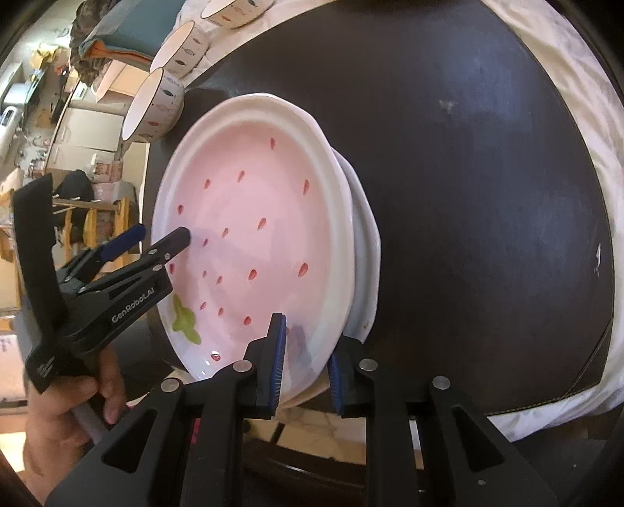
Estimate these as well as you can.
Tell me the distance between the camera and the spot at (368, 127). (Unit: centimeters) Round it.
14 centimeters or so.
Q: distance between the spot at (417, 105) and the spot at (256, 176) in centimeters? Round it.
My estimate is 12 centimeters.
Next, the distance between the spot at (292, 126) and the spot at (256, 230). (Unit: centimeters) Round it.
About 7 centimeters.
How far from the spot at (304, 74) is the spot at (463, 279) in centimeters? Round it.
19 centimeters or so.
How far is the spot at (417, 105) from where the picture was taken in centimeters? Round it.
Roughly 12 centimeters from the viewpoint.
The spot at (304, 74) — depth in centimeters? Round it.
The camera is 16 centimeters from the spot at (304, 74).
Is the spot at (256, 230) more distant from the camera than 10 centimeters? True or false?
true
